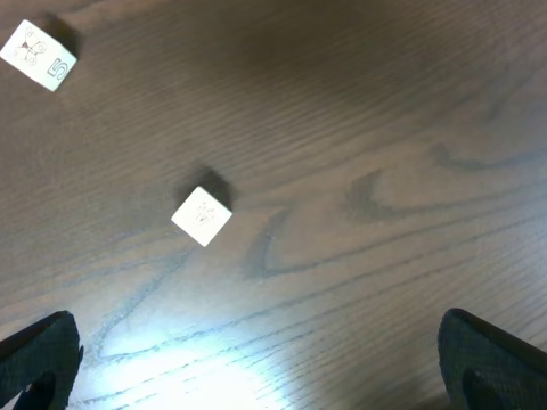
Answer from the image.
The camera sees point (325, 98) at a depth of 29.2 cm.
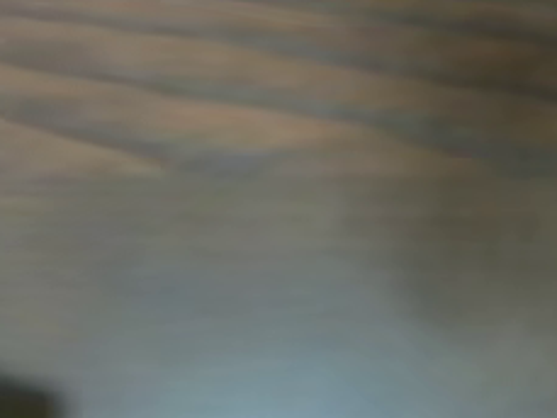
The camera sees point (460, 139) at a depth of 21.1 cm.
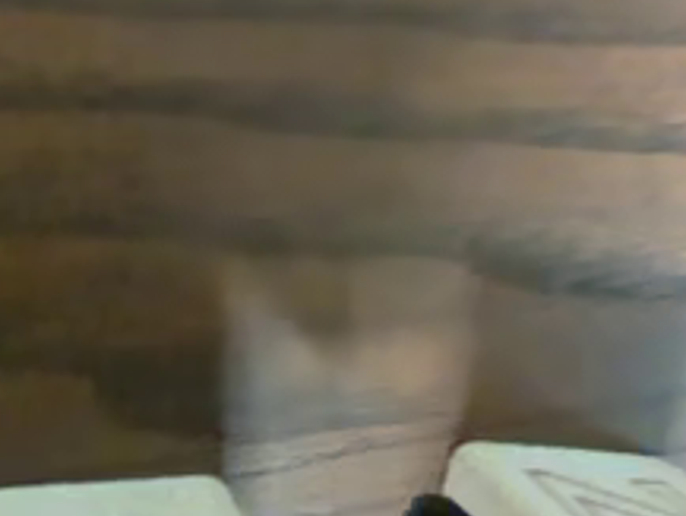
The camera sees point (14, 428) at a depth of 10.6 cm.
